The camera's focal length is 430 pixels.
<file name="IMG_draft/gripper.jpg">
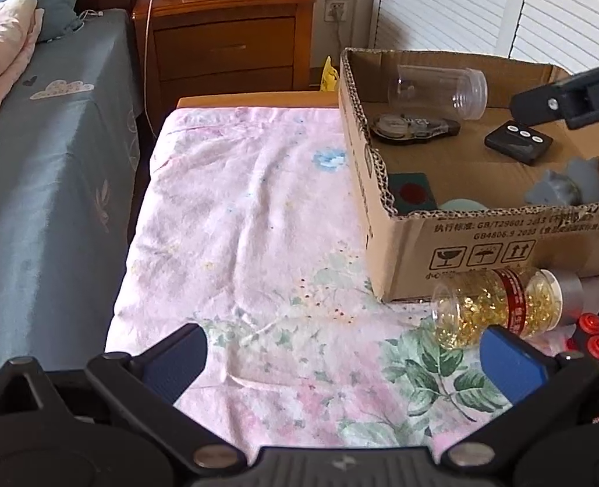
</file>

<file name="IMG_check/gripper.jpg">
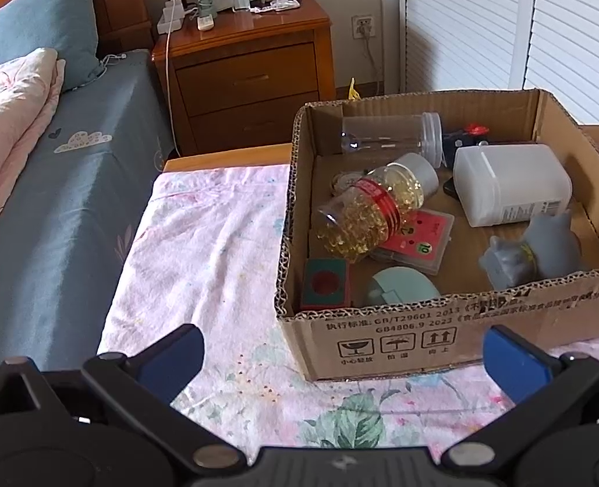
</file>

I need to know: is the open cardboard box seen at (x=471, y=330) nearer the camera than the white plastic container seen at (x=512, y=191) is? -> yep
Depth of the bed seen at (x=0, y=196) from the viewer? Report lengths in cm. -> roughly 64.9 centimetres
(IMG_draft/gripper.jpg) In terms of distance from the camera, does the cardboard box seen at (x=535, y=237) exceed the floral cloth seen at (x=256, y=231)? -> nope
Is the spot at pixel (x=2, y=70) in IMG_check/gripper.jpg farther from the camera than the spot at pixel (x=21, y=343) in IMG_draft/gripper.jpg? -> yep
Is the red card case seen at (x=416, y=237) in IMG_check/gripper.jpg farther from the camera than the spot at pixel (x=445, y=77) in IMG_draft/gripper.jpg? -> nope
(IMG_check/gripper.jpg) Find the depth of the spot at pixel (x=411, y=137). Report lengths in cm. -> roughly 37.6 centimetres
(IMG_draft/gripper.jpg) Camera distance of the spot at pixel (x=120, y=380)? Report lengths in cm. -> roughly 8.6 centimetres
